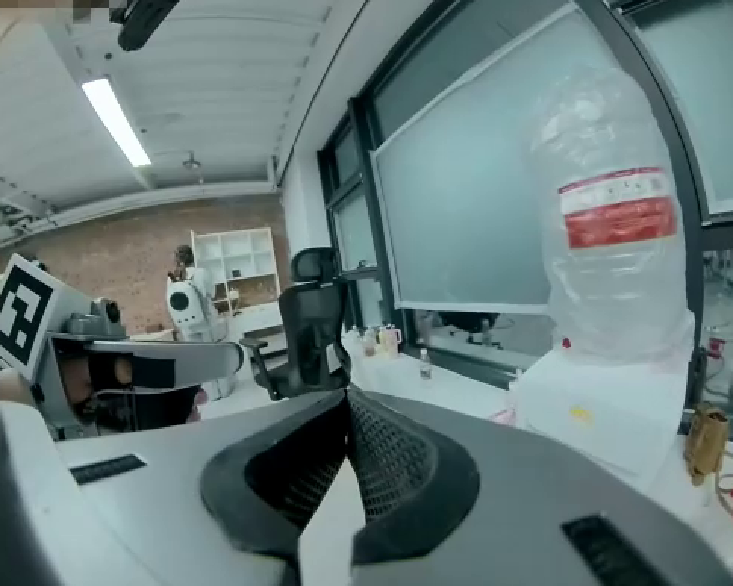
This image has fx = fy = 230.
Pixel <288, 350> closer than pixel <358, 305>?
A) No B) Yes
B
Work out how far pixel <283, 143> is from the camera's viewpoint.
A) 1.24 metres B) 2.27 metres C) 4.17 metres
B
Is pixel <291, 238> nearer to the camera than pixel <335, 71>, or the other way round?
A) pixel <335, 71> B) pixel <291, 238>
A
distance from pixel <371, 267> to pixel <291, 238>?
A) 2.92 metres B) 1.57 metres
B
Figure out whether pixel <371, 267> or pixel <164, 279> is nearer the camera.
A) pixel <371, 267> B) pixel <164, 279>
A
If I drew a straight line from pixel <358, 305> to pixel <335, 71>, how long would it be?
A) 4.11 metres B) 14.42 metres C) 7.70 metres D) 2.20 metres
D
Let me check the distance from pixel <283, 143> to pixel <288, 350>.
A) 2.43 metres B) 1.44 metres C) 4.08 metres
A
